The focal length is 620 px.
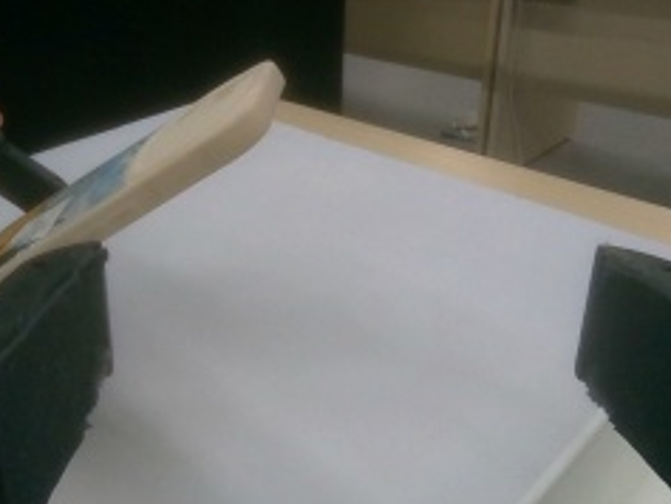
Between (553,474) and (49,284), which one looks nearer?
(49,284)

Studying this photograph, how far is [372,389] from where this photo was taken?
30.7cm

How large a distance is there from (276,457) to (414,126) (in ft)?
7.221

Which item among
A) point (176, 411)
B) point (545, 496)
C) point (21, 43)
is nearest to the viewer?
point (545, 496)

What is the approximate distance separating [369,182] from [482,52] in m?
1.437

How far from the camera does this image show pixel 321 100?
5.313 feet

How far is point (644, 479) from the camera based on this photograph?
0.253 m

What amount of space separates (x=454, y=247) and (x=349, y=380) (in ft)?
0.488

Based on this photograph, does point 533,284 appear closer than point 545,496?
No

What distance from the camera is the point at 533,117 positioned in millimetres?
1960

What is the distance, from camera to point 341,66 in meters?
1.557

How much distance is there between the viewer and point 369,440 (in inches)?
10.99

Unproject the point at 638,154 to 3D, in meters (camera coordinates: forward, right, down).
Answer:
(2.148, 1.019, -0.332)

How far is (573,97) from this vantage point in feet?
5.544

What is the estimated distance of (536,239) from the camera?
431mm

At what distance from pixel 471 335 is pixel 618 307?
0.254m

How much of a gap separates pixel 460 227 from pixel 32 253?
30.5cm

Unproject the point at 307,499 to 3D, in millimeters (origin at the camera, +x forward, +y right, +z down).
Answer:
(252, -12, 101)

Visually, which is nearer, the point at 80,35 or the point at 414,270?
the point at 414,270

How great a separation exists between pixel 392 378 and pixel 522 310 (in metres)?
0.098

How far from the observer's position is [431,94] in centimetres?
257.2

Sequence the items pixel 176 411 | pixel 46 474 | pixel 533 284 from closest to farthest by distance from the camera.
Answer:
pixel 46 474 < pixel 176 411 < pixel 533 284

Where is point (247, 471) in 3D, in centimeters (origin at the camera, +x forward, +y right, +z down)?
(26.4, -3.8, 9.4)
